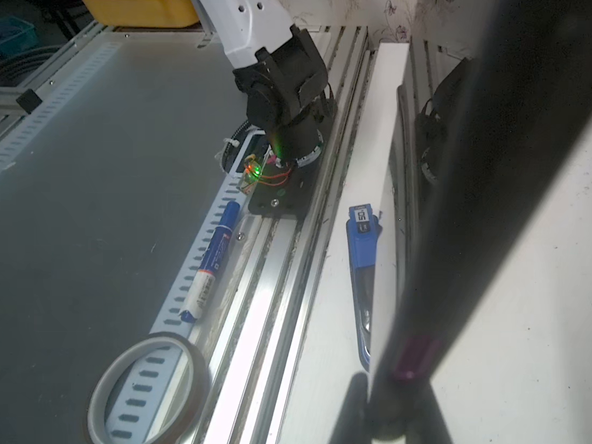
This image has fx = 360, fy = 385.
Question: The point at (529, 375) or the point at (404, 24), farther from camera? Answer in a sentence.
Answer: Of the point at (529, 375) and the point at (404, 24), the one with the larger depth is the point at (404, 24).

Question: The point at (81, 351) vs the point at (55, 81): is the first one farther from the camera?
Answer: No.

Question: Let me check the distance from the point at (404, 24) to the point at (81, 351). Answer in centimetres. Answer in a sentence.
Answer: The actual distance between the point at (404, 24) and the point at (81, 351) is close to 63.2 cm.

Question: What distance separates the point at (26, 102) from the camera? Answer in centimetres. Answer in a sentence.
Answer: The distance from the camera to the point at (26, 102) is 68.3 cm.

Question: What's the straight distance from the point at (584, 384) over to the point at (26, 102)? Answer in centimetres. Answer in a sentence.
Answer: In the real scene, the point at (584, 384) and the point at (26, 102) are separated by 83.2 cm, point to point.

